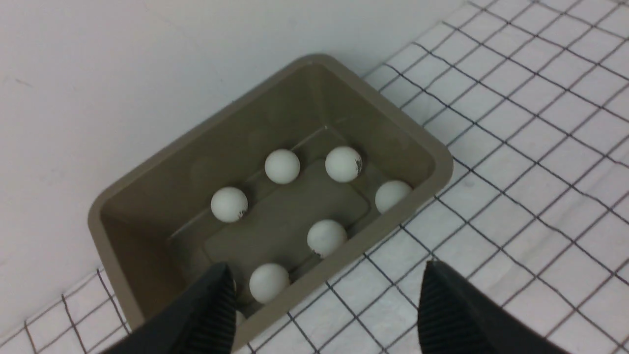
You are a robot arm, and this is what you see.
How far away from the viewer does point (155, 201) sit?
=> Around 45.3 centimetres.
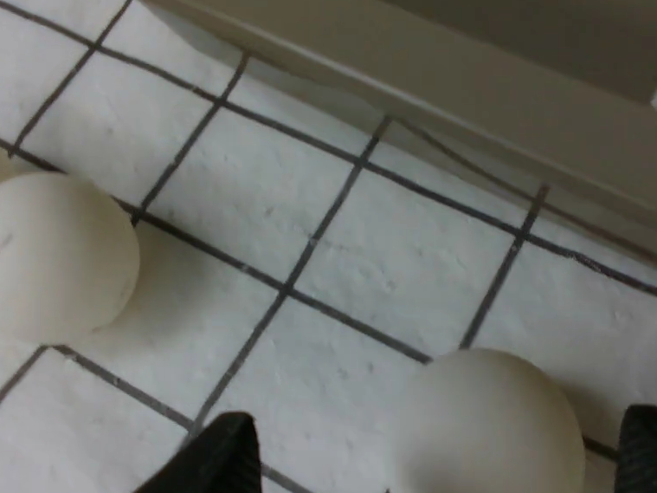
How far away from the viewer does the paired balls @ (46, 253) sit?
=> Around 18.5 centimetres.
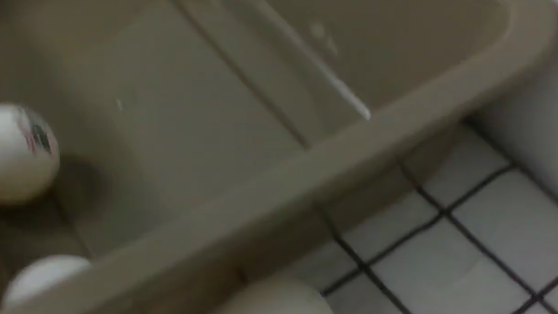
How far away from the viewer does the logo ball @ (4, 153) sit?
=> Around 31.7 centimetres.
